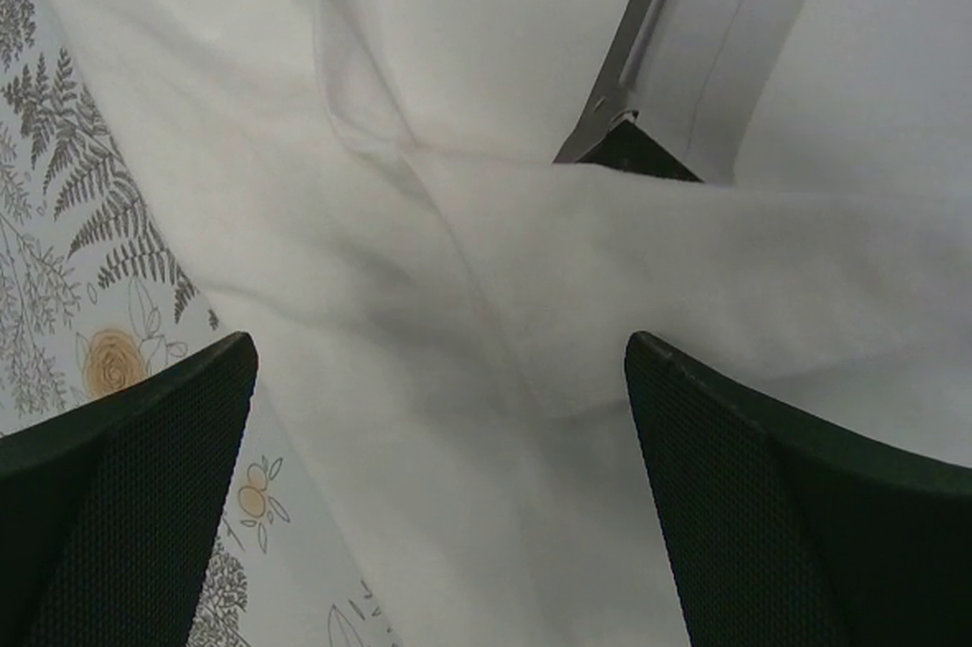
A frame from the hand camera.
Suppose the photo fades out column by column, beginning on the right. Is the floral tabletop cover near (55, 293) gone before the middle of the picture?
no
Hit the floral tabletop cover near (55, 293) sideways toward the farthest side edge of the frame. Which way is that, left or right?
right
